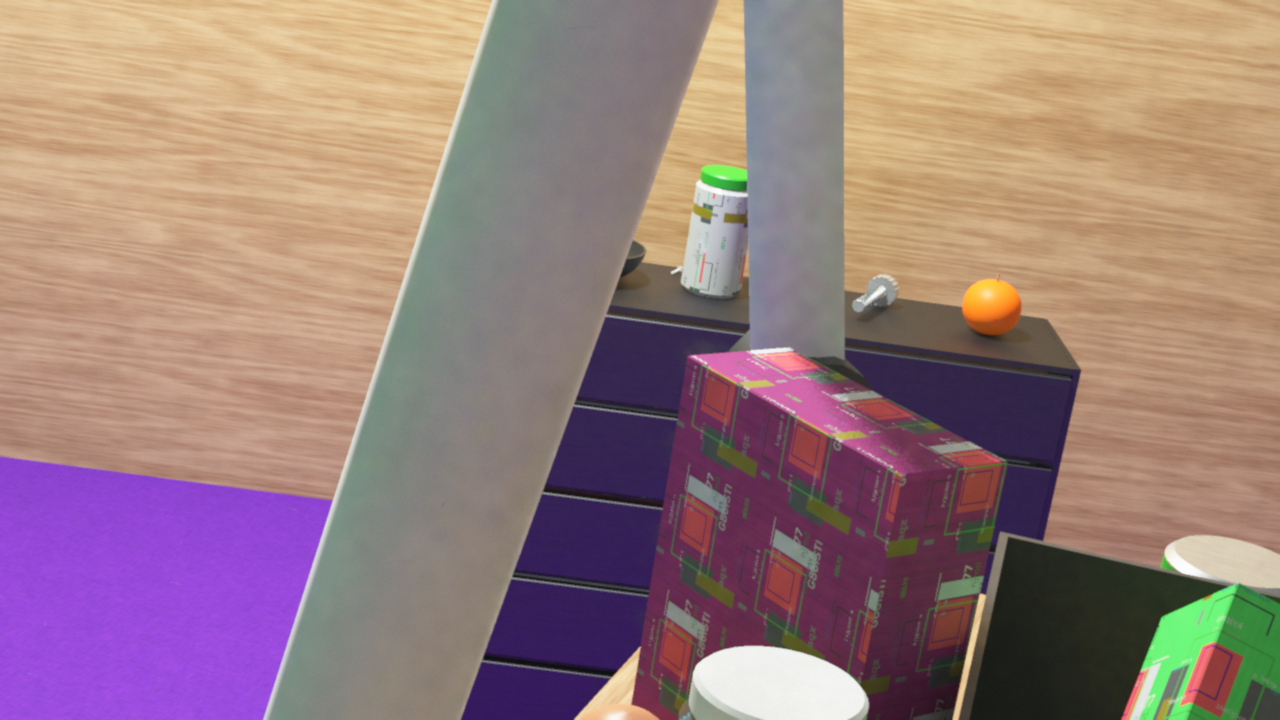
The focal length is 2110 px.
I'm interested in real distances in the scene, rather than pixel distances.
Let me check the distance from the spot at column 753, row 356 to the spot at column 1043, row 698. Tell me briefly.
I'd say 0.242 meters.
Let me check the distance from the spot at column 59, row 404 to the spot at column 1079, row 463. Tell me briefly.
I'd say 1.569 meters.
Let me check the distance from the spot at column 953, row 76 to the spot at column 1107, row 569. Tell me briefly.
I'd say 2.092 meters.
